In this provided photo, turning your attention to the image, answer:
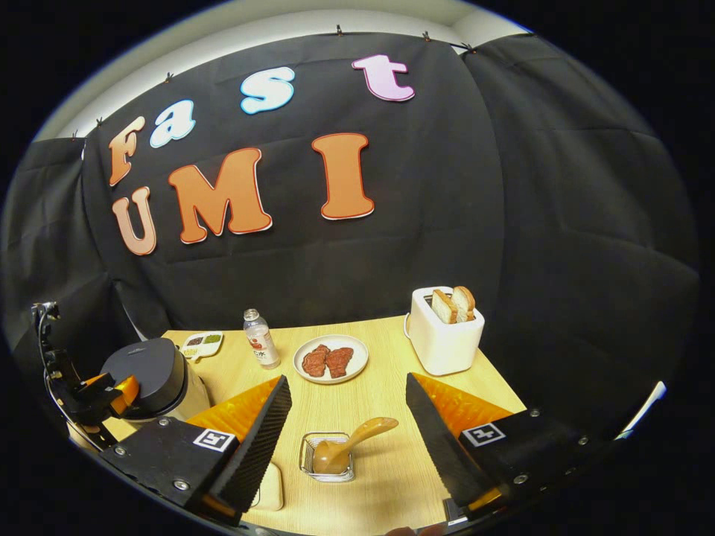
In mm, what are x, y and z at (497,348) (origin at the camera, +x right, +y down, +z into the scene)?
(580, 364, 802)

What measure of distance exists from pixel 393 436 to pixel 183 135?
114.9cm

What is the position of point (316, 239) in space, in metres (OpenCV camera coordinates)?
(-0.127, -0.103, 0.737)

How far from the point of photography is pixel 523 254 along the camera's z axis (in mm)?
666

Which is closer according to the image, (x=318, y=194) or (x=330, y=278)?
(x=318, y=194)

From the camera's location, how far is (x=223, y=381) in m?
0.508

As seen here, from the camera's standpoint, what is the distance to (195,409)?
0.967 ft

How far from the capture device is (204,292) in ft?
2.531

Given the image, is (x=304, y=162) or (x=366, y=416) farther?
(x=304, y=162)

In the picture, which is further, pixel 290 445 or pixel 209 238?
pixel 209 238

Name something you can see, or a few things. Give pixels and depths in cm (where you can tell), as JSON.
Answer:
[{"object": "wooden spoon", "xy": [352, 439]}, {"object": "small bottle", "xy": [259, 339], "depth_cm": 53.8}, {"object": "pale box", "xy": [271, 487]}, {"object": "wooden table", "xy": [378, 380], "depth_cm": 50.6}, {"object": "wire chopstick holder", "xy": [328, 455]}]

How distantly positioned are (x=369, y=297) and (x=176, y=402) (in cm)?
68.2

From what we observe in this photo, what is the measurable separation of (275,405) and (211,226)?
2.522ft

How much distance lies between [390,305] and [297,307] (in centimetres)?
33.3

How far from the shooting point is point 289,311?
821mm

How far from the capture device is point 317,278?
0.783 meters

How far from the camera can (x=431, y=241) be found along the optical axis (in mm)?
756

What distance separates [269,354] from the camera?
1.851ft
